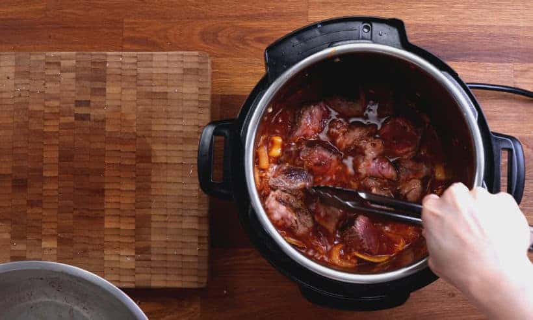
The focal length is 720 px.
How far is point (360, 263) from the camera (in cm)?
75.0
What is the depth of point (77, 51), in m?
0.855
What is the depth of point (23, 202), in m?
0.843
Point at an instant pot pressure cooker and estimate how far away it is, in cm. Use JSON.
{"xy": [333, 66], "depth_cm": 74.8}
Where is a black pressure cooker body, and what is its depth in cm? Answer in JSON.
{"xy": [236, 160], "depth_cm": 72.2}
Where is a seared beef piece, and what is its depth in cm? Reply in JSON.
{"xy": [355, 137], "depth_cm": 76.9}
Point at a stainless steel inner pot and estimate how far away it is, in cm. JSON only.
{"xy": [451, 114], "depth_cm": 72.8}
